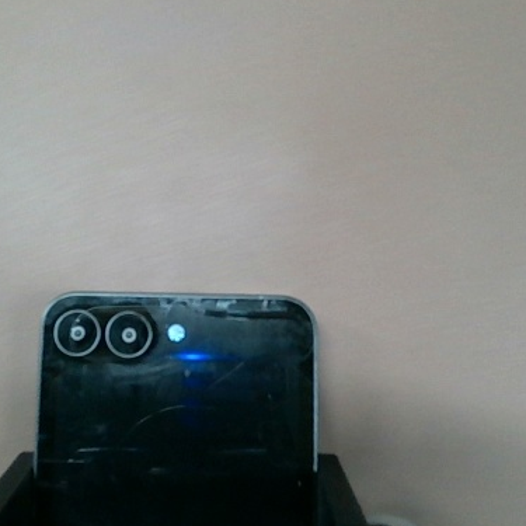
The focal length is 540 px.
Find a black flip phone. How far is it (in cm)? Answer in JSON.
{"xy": [176, 464], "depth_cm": 13.6}
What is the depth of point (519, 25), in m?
0.16
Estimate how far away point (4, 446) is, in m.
0.16
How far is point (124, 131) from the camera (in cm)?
16.4
